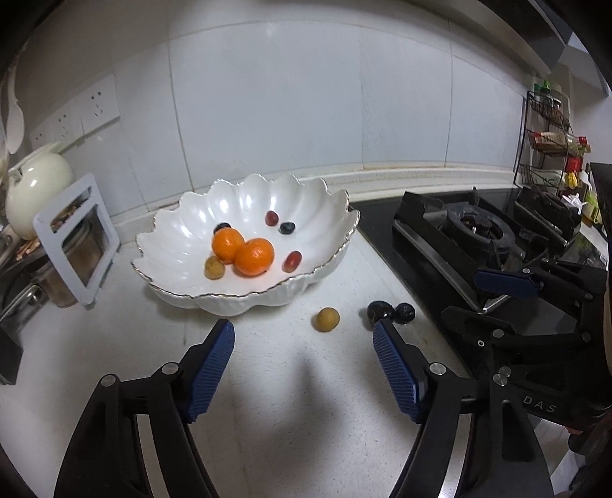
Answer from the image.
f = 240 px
the surface at (326, 115)/the surface at (146, 426) closer to camera ... the surface at (146, 426)
range to the surface at (323, 302) ... 253 millimetres
the surface at (142, 264) distance from lens ... 218 millimetres
the surface at (259, 255) vs the surface at (177, 179) closest ... the surface at (259, 255)
depth of the surface at (123, 315) ... 243 millimetres
3D dist the surface at (323, 302) to the surface at (142, 264) ... 209 millimetres
